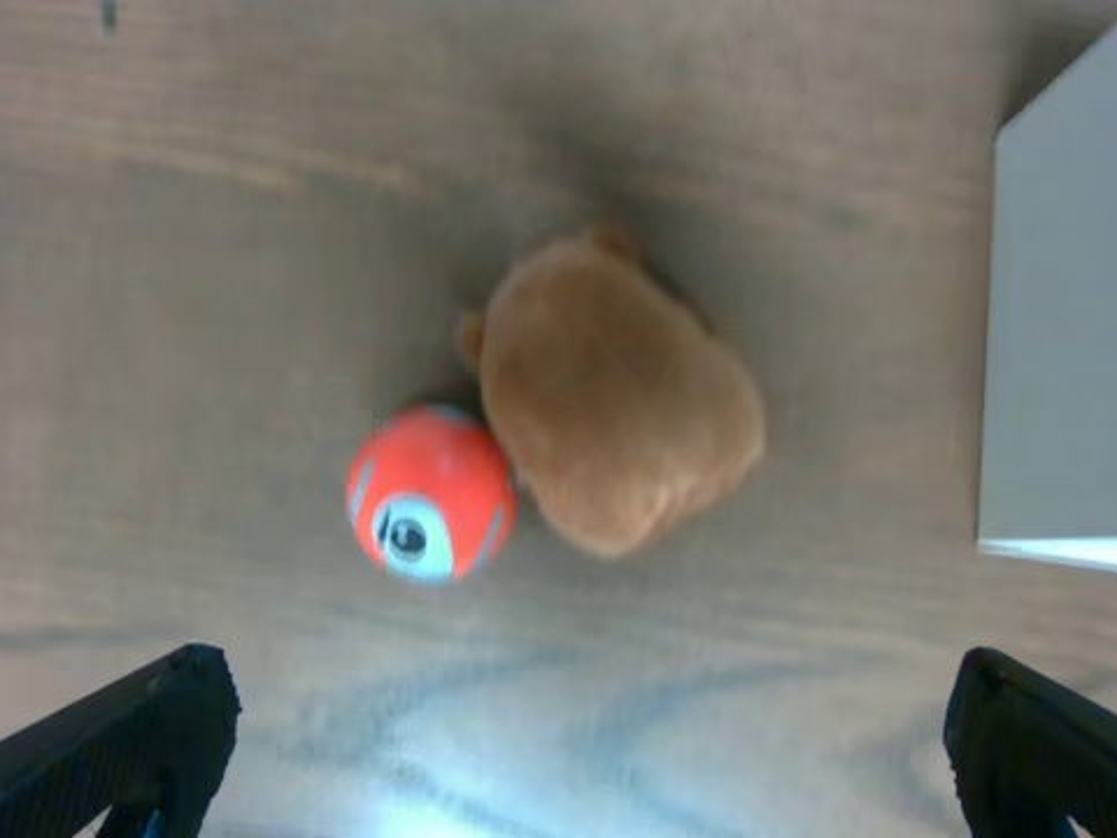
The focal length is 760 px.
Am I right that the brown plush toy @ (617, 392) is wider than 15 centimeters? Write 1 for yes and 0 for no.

0

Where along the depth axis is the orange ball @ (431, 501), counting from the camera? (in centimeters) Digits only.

24.0

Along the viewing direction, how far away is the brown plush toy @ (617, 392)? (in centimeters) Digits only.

22.1

